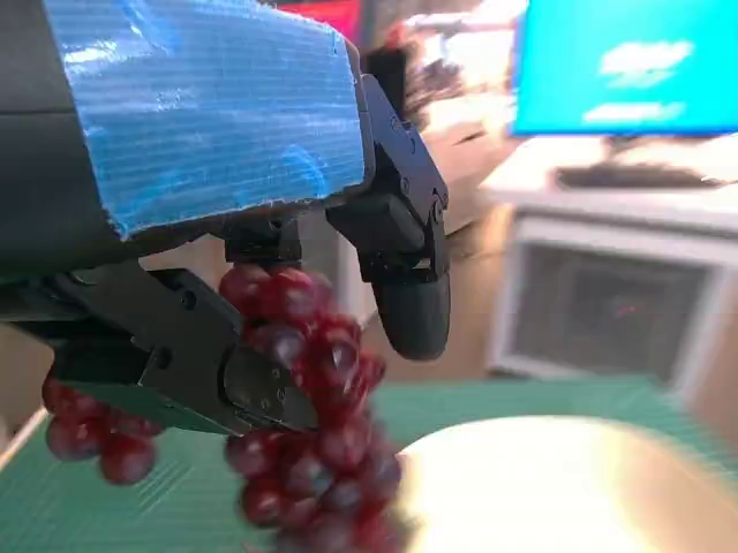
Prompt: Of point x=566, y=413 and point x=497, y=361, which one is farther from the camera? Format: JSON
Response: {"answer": "point x=497, y=361"}

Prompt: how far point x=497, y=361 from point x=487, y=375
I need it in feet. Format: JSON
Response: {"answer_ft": 0.2}

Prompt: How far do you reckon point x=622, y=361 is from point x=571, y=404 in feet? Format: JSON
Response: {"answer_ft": 3.9}

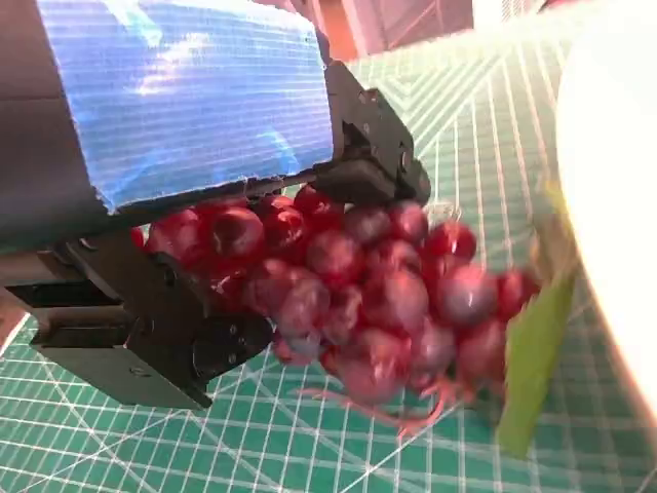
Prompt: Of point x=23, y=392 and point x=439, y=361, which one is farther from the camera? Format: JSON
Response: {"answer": "point x=23, y=392"}

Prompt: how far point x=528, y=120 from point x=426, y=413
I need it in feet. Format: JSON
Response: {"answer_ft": 0.5}

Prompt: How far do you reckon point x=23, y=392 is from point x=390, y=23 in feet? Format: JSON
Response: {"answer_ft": 6.9}

